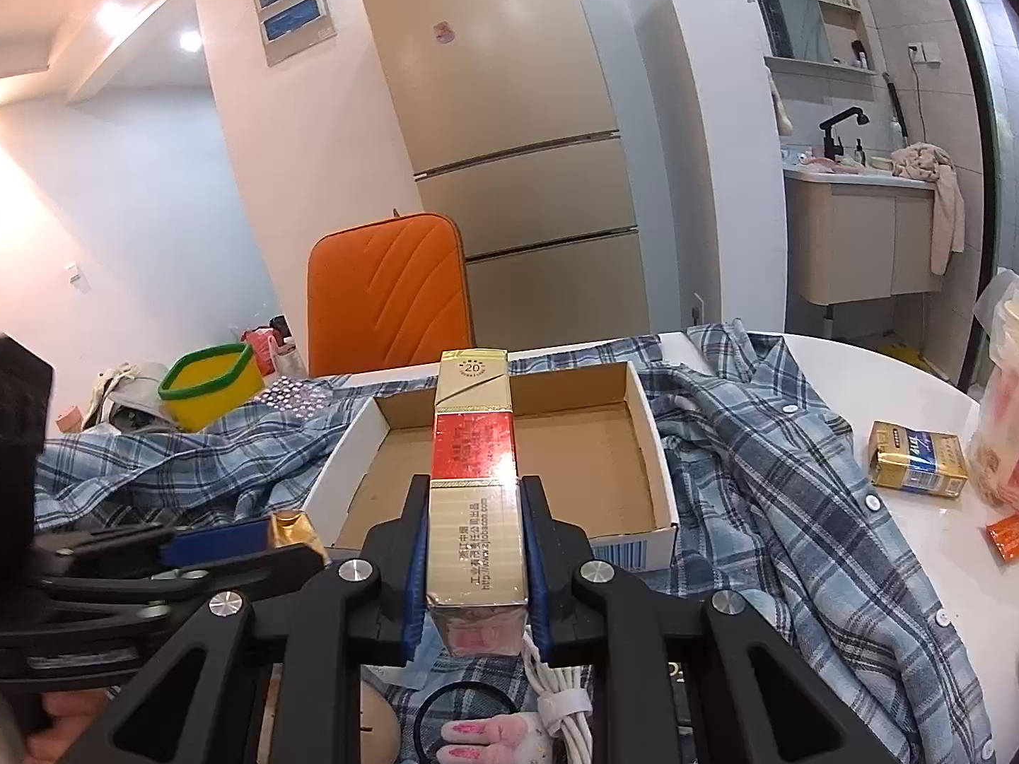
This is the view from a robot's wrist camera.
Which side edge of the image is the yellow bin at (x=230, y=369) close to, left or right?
Left
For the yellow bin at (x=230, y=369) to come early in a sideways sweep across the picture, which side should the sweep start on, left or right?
Left
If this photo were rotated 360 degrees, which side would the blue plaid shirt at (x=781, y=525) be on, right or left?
Right
